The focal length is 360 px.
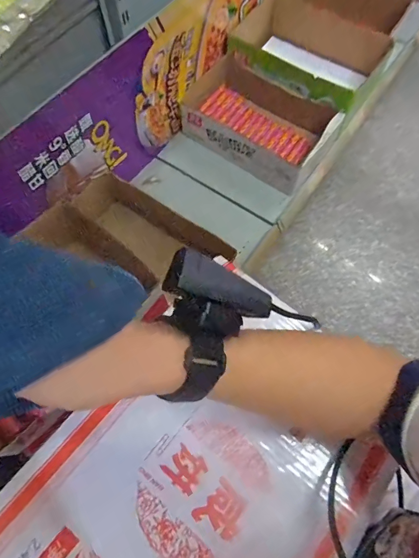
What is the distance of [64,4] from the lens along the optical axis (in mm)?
558

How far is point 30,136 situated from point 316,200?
0.77 metres

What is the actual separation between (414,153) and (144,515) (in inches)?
48.92

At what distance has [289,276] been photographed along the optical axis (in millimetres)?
939

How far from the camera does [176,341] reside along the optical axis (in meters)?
0.23

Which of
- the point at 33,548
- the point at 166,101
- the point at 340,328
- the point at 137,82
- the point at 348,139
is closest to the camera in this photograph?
the point at 33,548

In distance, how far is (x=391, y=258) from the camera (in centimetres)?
102.9

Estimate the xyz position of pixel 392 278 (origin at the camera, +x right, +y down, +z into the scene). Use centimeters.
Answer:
(50.4, -0.1, 99.7)

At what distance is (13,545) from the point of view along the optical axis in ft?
1.01

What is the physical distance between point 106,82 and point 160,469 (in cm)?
67.9

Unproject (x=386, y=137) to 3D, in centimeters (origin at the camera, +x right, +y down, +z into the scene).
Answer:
(57.9, -46.1, 118.3)

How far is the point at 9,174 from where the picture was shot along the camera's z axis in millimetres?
611

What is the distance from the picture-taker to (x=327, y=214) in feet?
3.52

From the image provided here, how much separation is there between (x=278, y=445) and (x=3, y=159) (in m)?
0.59

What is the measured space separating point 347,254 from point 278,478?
2.631ft

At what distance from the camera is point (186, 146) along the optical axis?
988 mm

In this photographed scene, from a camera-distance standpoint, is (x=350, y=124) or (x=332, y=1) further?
(x=332, y=1)

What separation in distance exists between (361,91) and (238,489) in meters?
1.07

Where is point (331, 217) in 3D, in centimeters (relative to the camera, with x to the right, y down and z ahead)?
(36.1, -18.1, 107.3)

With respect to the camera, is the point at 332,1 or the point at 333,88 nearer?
the point at 333,88

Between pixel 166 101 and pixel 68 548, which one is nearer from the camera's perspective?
pixel 68 548

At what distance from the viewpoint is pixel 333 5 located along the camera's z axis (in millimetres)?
1162

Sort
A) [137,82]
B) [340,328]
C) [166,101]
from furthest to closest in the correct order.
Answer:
[340,328], [166,101], [137,82]
